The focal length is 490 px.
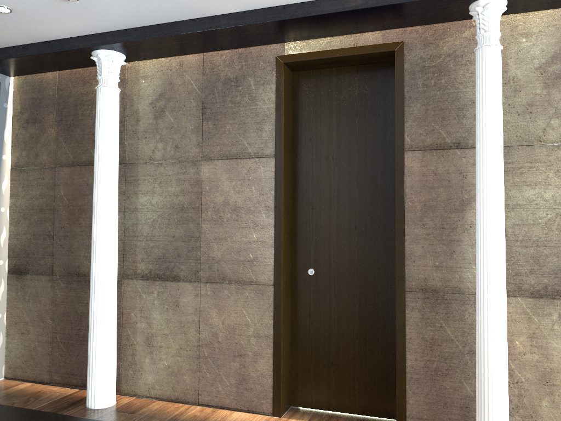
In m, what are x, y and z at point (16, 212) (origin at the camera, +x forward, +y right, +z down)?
(4.65, -2.52, 0.02)

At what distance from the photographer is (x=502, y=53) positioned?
331 centimetres

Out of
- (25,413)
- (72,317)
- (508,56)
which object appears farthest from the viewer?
(72,317)

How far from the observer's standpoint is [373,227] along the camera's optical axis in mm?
3780

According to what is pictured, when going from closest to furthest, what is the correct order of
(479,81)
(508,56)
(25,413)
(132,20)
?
1. (25,413)
2. (479,81)
3. (508,56)
4. (132,20)

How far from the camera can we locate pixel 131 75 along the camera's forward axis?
4.29 metres

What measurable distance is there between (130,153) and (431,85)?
2.55 metres

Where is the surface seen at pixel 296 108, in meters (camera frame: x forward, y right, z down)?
(4.03, 0.13, -0.85)

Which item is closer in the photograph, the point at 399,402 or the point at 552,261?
the point at 552,261

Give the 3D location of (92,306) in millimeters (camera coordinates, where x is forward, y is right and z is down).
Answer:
(3928, -1517, 773)

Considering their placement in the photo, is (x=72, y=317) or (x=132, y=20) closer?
(x=132, y=20)

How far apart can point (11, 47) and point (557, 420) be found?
505cm

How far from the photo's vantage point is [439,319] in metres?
3.37

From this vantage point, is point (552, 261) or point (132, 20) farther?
point (132, 20)

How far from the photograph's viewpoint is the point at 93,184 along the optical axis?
4.37 meters

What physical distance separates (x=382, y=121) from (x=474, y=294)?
145 centimetres

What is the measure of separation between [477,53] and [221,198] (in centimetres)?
214

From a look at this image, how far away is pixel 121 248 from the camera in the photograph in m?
4.25

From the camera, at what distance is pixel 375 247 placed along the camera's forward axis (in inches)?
148

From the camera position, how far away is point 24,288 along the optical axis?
4.58 m

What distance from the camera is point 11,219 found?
4.67m

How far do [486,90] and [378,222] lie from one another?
1.23 meters

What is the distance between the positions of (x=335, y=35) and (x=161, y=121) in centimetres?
162
